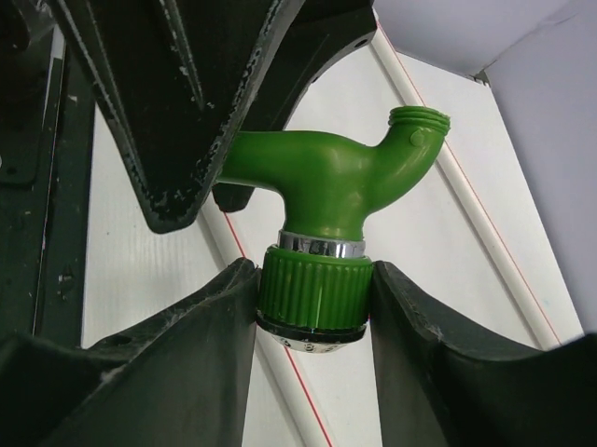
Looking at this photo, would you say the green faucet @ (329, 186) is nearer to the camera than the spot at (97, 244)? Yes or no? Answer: yes
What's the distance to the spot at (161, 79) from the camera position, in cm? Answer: approximately 10.5 cm
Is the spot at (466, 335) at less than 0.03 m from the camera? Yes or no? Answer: no
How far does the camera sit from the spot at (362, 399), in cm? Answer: approximately 38.8 cm
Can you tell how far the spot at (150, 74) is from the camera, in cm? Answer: approximately 10.4 cm
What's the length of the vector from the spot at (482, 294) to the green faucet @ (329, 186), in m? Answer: approximately 0.488 m
